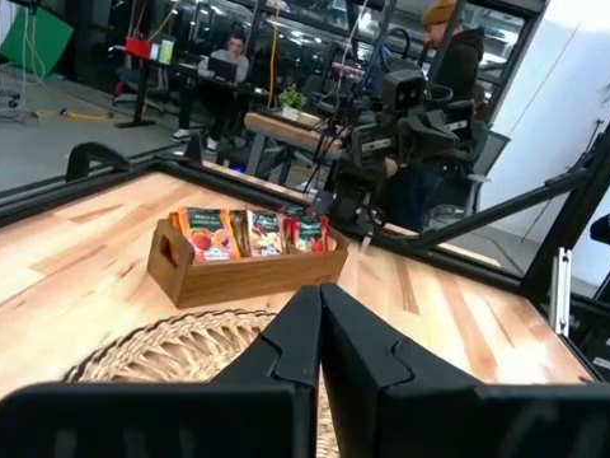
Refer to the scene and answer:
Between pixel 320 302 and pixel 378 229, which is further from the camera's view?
pixel 378 229

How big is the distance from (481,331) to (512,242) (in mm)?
3905

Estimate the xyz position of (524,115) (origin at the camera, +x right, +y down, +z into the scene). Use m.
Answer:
(2.028, -1.057, 3.924)

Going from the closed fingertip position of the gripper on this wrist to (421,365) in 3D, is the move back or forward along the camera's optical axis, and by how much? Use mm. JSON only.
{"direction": "back", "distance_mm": 45}

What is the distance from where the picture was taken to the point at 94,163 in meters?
0.666

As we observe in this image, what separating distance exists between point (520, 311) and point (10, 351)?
0.700m

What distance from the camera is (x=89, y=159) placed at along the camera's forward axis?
65.4 cm

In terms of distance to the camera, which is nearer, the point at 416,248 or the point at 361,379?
the point at 361,379

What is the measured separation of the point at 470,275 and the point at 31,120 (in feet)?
13.376

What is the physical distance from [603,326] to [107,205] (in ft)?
2.839

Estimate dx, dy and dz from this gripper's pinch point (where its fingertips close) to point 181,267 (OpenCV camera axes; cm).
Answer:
(-12.5, 1.7, 28.4)

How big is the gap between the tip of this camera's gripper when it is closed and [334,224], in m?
0.645

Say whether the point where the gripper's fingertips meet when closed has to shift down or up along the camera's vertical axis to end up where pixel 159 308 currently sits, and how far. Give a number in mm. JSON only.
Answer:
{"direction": "down", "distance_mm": 56}

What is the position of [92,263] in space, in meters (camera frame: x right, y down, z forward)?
(-0.223, 0.036, 0.418)

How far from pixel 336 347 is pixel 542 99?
14.799 ft

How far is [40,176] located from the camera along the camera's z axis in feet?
8.446

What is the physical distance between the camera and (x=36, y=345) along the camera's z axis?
297 millimetres

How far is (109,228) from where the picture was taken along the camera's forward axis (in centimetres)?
50.1

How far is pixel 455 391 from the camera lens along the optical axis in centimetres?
4.0

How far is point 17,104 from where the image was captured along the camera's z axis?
3.632m

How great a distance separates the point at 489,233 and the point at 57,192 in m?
4.248

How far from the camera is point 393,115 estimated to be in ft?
1.902

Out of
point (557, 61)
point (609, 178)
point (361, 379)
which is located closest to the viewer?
point (361, 379)

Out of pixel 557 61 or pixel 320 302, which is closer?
pixel 320 302

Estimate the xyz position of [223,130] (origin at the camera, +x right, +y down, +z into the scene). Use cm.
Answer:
(-82.8, -98.8, 410.7)

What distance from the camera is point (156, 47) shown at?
3.958m

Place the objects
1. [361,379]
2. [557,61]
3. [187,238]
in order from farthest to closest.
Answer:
[557,61] > [187,238] > [361,379]
